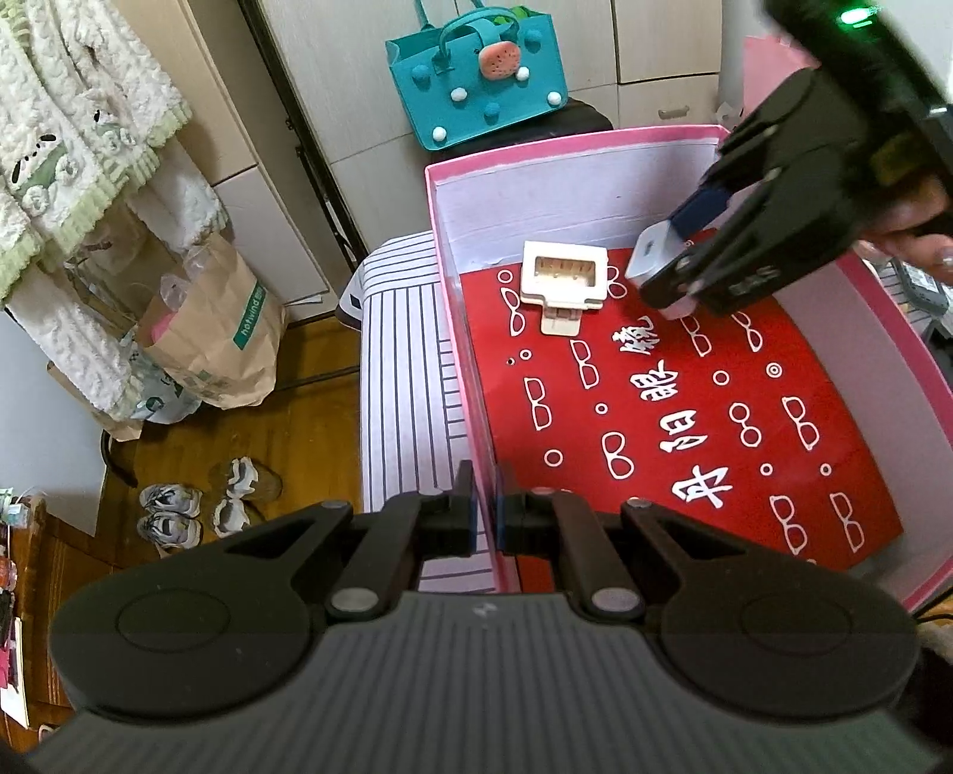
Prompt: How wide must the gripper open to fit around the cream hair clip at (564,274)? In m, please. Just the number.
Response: 0.051

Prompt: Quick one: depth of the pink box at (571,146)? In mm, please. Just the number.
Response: 243

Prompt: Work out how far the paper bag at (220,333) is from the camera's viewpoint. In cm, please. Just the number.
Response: 82.8

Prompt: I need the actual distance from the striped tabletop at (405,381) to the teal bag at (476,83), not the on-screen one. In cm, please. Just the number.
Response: 61.7

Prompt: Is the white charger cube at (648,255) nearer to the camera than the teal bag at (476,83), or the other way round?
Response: white charger cube

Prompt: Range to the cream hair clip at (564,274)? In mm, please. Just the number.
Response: 260

